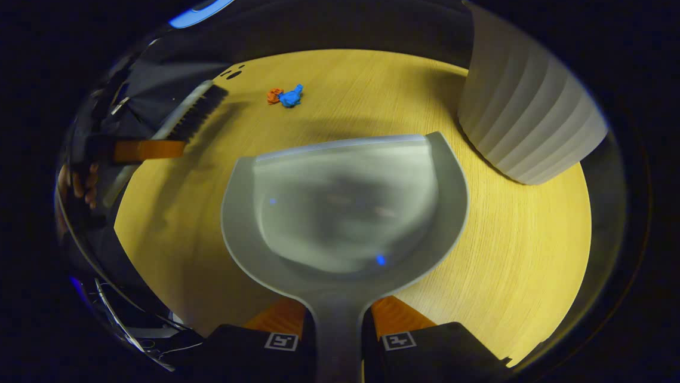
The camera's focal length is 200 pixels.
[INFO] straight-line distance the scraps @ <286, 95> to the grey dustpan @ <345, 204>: 0.22 meters
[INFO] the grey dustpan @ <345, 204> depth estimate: 0.17 meters
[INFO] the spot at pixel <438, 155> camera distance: 0.16 meters
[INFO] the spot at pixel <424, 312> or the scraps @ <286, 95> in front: the spot at pixel <424, 312>
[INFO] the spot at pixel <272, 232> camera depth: 0.17 meters
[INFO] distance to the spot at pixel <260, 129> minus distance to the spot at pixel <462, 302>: 0.14 meters
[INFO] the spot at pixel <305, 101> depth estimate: 0.27 meters
